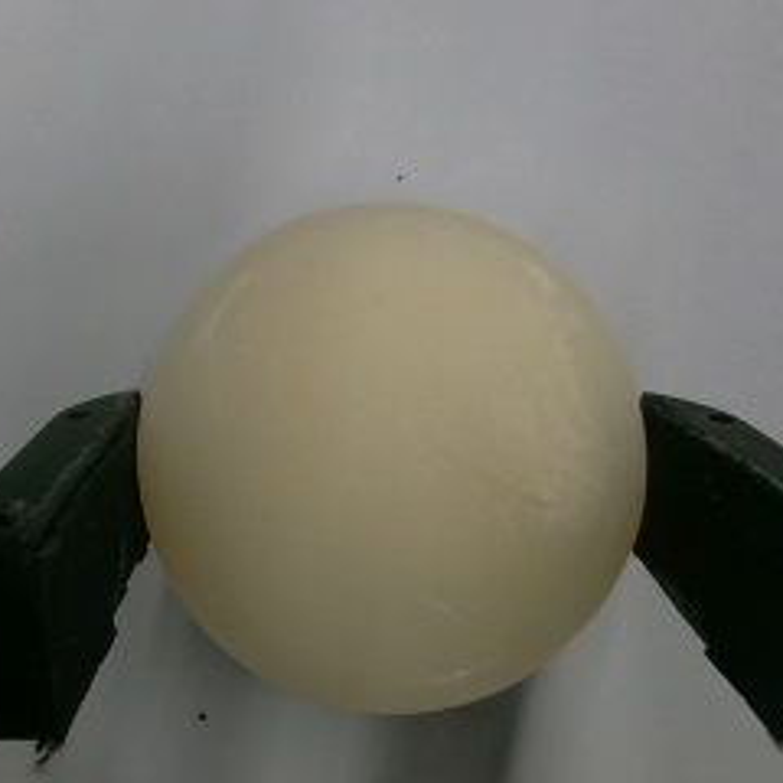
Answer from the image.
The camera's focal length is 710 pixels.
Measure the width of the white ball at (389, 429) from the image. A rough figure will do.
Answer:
My estimate is 6 cm.
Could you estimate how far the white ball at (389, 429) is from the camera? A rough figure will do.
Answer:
Its depth is about 8 cm.
